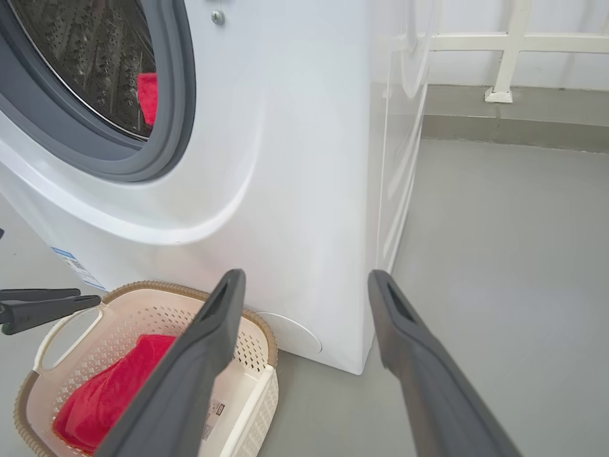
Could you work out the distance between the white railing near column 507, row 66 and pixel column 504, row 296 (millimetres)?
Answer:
613
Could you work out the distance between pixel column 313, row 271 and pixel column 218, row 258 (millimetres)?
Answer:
115
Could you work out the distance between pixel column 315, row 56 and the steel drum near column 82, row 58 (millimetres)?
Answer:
459
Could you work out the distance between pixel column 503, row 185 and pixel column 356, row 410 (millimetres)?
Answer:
572
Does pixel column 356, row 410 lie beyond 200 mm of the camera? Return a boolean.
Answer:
true
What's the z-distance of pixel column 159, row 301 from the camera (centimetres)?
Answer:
44.7
